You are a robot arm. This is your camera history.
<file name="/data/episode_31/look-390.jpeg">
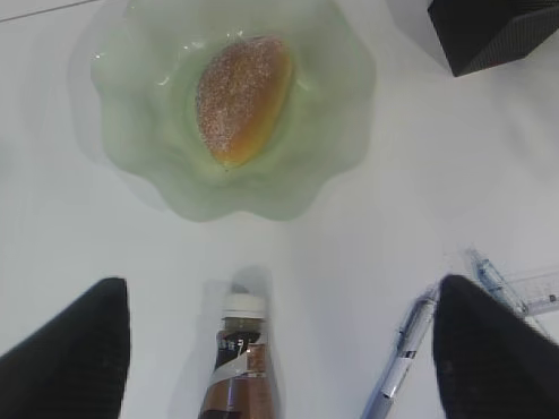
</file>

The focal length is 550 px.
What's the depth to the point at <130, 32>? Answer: about 16.9 inches
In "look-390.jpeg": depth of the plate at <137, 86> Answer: about 17.6 inches
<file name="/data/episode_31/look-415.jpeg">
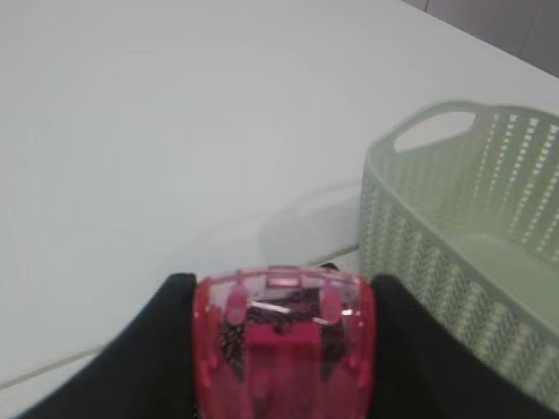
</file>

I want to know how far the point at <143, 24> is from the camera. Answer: about 24.4 inches
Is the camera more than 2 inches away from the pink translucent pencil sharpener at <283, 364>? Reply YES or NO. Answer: YES
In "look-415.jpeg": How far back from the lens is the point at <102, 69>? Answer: about 20.6 inches
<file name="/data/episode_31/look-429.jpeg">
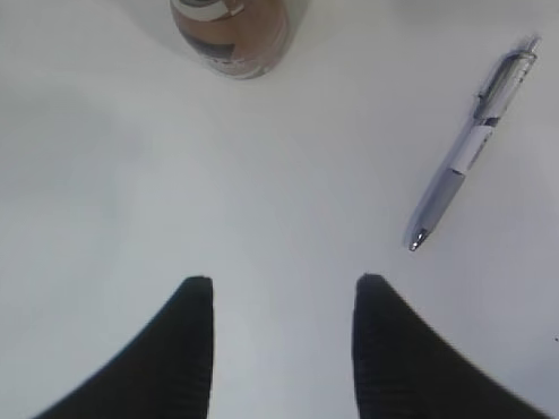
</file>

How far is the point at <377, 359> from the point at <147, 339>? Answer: about 1.6 inches
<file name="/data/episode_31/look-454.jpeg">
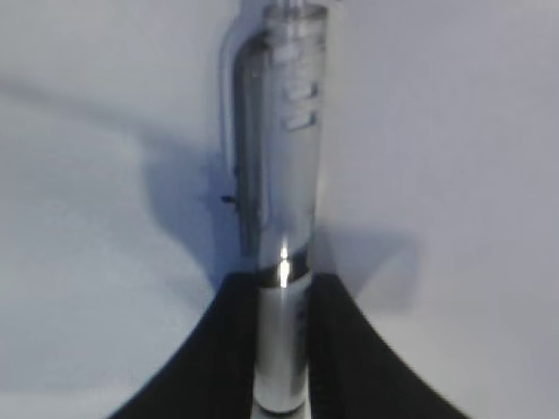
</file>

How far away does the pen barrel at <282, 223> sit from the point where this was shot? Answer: about 3.9 inches
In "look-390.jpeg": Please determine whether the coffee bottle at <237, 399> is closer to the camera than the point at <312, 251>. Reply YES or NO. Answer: YES
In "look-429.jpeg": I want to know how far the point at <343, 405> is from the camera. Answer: about 14.4 inches
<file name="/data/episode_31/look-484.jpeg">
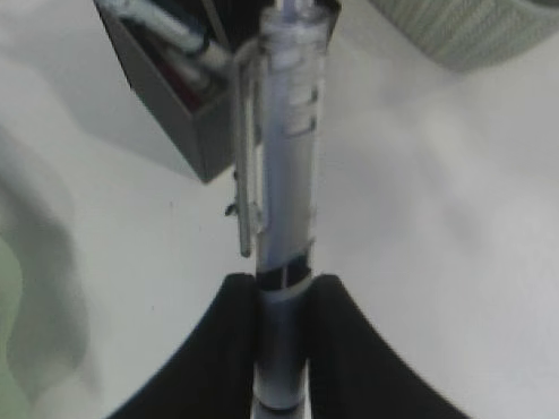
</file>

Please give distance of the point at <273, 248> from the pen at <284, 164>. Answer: about 0.7 inches
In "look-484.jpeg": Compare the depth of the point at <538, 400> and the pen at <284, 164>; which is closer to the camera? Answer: the pen at <284, 164>
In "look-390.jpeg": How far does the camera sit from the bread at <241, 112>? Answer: about 16.2 inches
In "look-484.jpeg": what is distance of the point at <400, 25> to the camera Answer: about 12.3 inches
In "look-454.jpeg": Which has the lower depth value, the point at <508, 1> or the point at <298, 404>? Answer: the point at <508, 1>
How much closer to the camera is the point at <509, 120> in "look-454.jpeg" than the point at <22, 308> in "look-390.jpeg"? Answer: 13.1 inches
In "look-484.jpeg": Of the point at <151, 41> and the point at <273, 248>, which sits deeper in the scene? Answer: the point at <151, 41>
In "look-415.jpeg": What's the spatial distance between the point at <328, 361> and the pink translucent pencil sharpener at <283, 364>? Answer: about 0.3 inches
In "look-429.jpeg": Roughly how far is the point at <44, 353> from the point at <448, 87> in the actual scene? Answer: about 12.4 inches
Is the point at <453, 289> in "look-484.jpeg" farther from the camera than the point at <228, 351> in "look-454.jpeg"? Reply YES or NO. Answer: YES
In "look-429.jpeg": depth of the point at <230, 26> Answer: about 10.0 inches
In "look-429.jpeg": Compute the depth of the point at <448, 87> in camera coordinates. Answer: about 13.6 inches
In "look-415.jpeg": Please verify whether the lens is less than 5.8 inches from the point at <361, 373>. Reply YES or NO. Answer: YES
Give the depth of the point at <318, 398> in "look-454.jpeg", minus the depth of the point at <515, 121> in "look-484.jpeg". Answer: -8.5 inches
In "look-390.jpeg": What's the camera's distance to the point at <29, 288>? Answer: about 17.2 inches
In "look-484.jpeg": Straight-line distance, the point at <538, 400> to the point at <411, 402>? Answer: about 10.1 inches
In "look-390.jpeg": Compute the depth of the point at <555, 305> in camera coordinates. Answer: about 18.5 inches
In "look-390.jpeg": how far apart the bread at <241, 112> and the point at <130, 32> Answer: about 4.4 inches
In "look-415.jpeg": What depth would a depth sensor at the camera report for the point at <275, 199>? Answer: about 15.6 inches
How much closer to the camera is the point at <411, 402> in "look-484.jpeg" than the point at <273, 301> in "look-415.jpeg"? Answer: 1.4 inches
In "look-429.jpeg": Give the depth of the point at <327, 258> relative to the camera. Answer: about 14.1 inches
